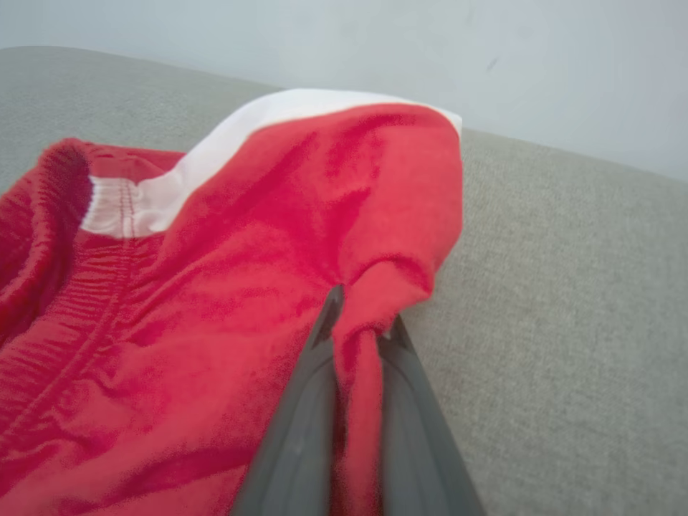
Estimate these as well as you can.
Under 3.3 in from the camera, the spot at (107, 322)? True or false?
false

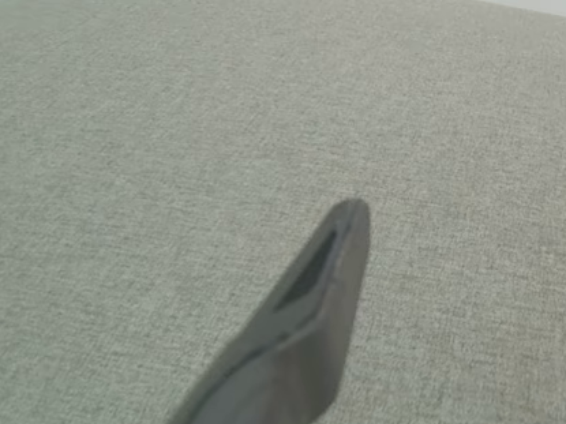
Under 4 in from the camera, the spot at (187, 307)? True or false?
false

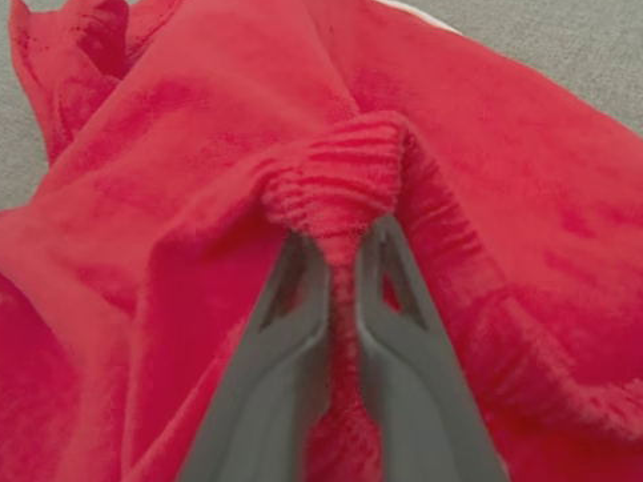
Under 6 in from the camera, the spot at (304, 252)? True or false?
true

